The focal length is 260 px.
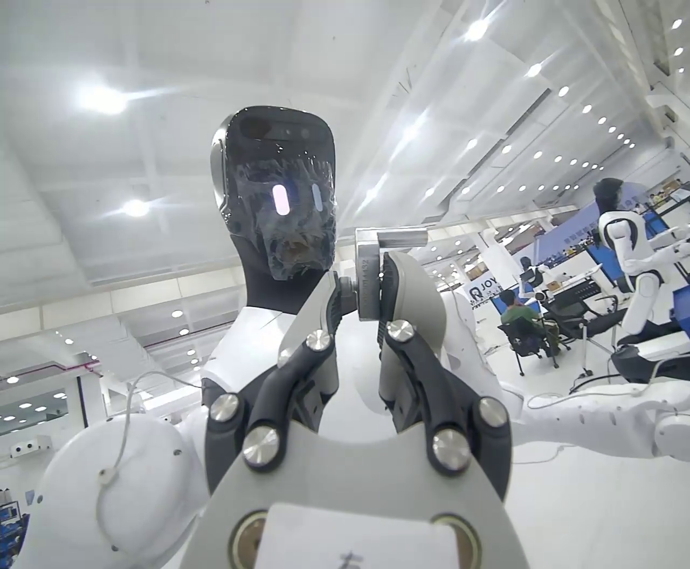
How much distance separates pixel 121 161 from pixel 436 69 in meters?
4.54

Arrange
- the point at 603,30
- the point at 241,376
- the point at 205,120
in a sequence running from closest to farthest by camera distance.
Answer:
the point at 241,376, the point at 205,120, the point at 603,30

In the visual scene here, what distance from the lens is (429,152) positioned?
4953 millimetres

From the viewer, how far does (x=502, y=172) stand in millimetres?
6238

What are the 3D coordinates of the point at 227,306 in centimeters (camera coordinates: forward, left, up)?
(549.5, 274.5, -71.9)

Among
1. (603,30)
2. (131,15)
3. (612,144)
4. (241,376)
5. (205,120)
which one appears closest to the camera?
(241,376)

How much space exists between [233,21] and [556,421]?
4.00 meters

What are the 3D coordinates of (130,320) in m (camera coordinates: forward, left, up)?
(4.525, 4.181, -0.878)

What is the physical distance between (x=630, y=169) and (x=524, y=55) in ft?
16.01

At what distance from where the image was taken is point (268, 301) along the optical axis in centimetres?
33.8

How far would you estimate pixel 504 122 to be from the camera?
4.94 metres

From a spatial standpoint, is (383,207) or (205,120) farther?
(383,207)

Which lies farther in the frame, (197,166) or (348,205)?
(348,205)

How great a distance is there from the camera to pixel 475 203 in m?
6.85

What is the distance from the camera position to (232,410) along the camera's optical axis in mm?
69

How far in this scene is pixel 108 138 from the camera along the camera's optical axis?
287.2 centimetres

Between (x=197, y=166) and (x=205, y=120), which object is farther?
(x=197, y=166)

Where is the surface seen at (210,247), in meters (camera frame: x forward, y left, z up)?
(4.708, 2.687, 0.476)

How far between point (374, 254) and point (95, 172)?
15.386 feet

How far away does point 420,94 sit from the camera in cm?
393.8

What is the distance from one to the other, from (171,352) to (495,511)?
7.24m

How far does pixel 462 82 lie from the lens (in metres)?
4.00

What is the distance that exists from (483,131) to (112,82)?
5729 millimetres
